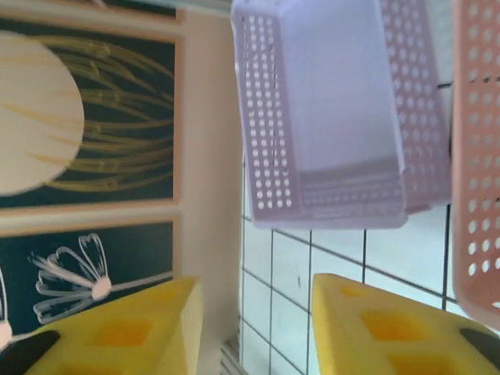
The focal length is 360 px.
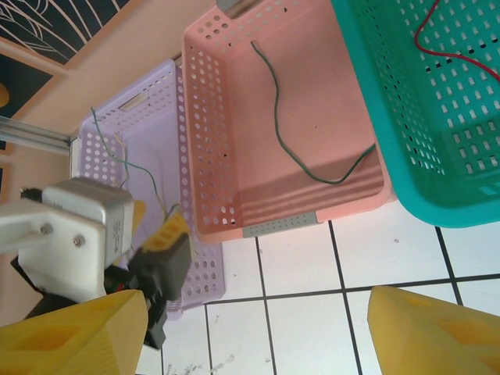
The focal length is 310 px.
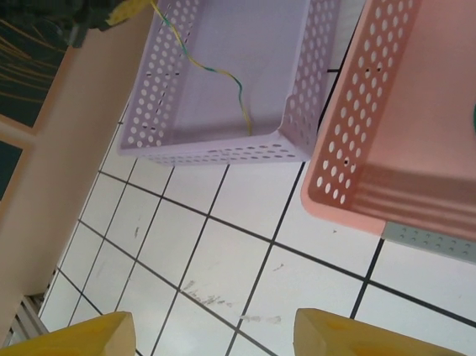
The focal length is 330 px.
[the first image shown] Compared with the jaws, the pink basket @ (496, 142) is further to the right in the image.
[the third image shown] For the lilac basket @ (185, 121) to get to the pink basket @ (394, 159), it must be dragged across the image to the right.
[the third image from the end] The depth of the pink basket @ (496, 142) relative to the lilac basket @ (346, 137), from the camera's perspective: closer.
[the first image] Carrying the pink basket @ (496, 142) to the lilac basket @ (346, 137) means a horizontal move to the left in the frame.
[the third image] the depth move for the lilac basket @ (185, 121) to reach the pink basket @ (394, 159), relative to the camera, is closer
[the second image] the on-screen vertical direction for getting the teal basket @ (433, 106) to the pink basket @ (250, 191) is down
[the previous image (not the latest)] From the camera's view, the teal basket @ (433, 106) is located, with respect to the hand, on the right.
